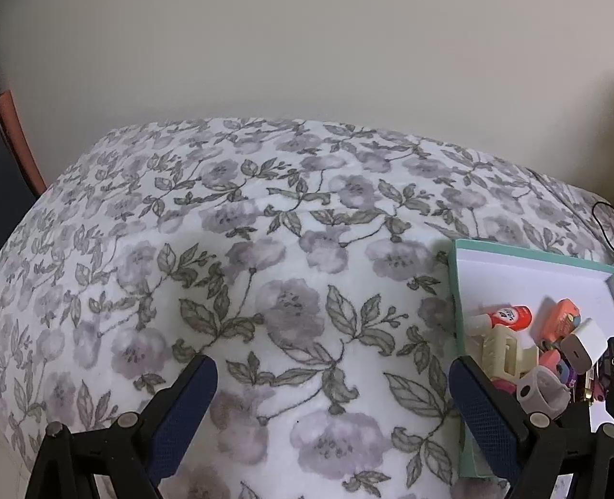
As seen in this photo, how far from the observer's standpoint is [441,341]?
24.0 centimetres

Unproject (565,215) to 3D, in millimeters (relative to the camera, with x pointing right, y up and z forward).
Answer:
(421, 69, 344)

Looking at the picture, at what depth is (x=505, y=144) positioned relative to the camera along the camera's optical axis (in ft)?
1.439

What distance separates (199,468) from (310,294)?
191mm

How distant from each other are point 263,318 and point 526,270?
0.305 meters

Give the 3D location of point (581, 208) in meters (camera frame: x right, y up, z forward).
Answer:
(0.492, 0.091, 0.358)

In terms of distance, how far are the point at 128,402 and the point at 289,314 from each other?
0.184m

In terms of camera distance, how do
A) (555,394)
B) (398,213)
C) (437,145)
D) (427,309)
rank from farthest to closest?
(437,145) → (398,213) → (427,309) → (555,394)

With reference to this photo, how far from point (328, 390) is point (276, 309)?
91 millimetres

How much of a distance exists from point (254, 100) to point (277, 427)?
22.12 inches

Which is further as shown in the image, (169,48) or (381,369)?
(169,48)

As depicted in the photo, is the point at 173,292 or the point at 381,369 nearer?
the point at 381,369

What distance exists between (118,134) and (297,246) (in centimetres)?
64.7

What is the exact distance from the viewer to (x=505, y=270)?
281mm

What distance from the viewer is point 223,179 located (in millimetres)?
419

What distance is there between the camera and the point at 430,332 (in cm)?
24.7

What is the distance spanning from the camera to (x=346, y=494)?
0.532 feet

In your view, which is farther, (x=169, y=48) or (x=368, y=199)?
(x=169, y=48)

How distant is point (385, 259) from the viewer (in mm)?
305

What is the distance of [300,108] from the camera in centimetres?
52.7

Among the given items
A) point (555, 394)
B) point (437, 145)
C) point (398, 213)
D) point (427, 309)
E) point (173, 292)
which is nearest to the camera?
point (555, 394)

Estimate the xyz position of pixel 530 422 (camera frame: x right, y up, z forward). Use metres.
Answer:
(0.062, -0.047, 0.054)

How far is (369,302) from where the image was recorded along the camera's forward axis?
273 mm
